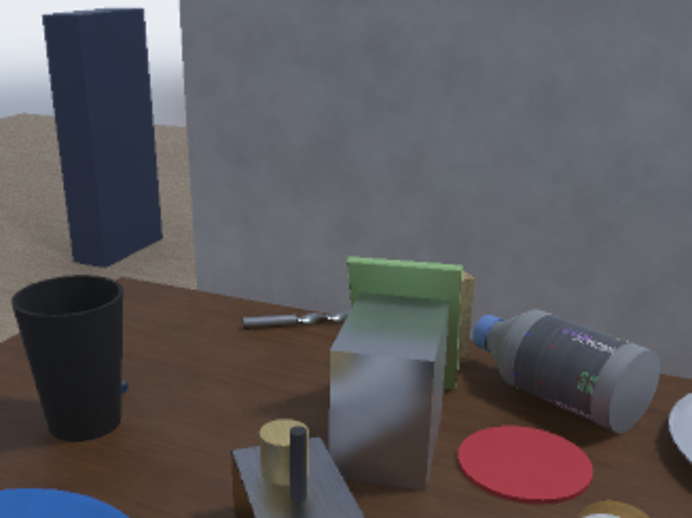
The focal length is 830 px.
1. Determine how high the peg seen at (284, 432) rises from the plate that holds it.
About 3 centimetres
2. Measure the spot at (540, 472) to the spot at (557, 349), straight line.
About 11 centimetres
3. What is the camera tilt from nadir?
About 70 degrees
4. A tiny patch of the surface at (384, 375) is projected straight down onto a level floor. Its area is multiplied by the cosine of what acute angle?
About 90 degrees
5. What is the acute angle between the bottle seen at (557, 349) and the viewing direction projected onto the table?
About 42 degrees
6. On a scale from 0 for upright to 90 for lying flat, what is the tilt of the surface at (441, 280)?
About 22 degrees
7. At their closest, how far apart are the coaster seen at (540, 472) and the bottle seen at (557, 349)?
About 3 centimetres
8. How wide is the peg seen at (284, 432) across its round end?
About 3 centimetres
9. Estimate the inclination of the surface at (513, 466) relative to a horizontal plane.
About 0 degrees
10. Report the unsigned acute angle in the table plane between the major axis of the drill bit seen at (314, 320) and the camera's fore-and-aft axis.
About 79 degrees
